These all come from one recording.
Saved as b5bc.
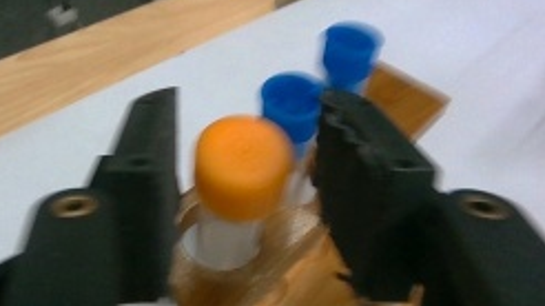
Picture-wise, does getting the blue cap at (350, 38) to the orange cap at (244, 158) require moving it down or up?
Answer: down
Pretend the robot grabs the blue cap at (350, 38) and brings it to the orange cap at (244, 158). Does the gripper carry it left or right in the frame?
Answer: left
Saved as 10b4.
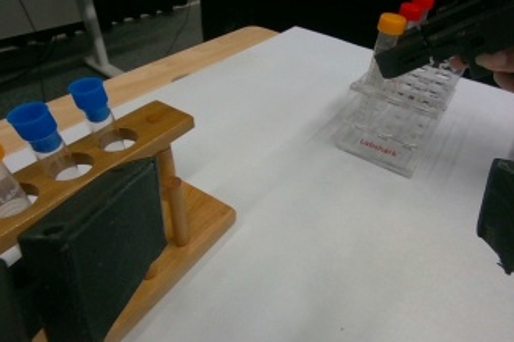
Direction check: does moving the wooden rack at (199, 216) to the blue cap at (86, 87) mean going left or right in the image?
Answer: left
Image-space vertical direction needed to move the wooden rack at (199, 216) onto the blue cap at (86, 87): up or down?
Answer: up
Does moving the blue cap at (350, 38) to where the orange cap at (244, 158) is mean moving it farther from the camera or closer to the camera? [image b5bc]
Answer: closer
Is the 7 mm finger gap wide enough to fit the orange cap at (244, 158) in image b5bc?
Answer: No
